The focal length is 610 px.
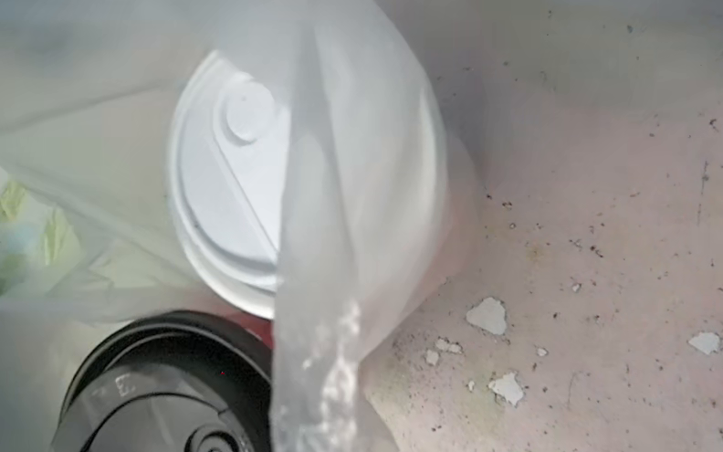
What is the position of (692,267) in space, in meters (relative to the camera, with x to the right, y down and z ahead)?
(0.160, 0.017, 0.318)

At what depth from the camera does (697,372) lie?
0.31 meters

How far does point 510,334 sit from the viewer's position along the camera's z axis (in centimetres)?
34.2

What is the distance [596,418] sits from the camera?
12.80 inches

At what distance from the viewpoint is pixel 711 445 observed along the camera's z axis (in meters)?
0.31

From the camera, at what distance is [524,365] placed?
339 mm

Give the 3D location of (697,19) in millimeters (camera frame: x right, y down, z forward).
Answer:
(173, -101, 328)

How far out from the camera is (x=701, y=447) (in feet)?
1.02

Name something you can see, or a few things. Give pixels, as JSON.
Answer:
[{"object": "white lid", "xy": [236, 169]}]

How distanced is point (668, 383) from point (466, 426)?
10.1 cm

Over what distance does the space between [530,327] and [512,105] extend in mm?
115

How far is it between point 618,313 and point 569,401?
0.05 meters

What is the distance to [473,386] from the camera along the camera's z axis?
34.6 cm

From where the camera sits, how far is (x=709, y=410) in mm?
310
